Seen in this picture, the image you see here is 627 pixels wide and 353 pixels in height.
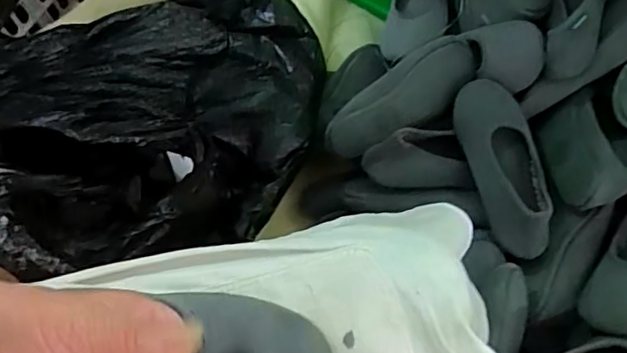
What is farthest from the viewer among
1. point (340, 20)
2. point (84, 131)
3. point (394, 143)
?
point (340, 20)

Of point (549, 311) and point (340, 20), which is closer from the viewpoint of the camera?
point (549, 311)

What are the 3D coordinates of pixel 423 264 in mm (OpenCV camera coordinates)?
(75, 60, 385)

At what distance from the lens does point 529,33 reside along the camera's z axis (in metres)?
0.757

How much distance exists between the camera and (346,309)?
1.191 feet

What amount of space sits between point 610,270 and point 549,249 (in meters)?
0.071

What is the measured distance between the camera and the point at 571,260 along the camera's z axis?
2.266 feet

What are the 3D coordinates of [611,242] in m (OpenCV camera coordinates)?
(0.364, 0.081, 0.690)

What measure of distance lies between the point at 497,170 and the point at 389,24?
0.310 m

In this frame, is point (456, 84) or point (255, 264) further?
point (456, 84)

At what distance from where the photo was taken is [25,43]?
2.053 ft

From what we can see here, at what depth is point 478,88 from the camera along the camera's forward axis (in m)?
0.772

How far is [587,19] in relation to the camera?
2.333ft

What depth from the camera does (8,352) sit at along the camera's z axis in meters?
0.249

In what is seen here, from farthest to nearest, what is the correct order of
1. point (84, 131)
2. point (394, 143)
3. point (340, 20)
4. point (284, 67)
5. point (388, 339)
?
point (340, 20) > point (284, 67) > point (394, 143) > point (84, 131) > point (388, 339)

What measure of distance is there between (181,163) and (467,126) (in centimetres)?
37.3

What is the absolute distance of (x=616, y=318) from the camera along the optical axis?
63.9 cm

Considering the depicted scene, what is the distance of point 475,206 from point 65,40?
54.5 centimetres

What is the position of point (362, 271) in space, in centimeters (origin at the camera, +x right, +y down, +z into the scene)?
(3.3, 6.3, 37.7)

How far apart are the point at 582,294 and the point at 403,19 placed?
0.470 m

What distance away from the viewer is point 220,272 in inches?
15.19

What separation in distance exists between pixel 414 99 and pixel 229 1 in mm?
292

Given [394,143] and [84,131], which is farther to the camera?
[394,143]
